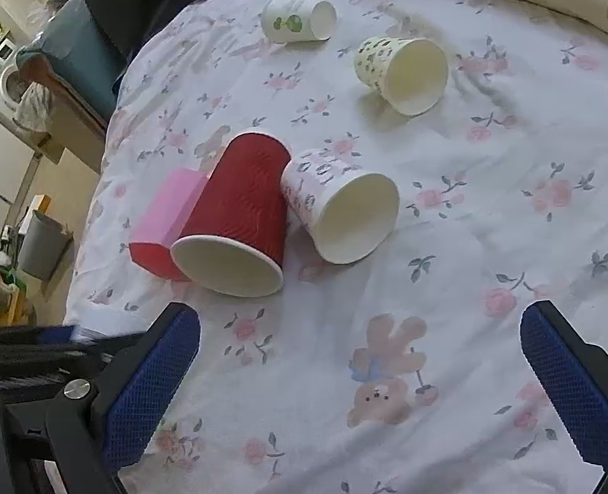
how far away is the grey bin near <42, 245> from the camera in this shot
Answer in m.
1.398 meters
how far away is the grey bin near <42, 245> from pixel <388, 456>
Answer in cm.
166.7 centimeters
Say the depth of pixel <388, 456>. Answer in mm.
208 millimeters
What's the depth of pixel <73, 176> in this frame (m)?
1.799 meters
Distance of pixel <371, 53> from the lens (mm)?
316 millimeters
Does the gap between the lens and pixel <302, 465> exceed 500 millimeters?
No
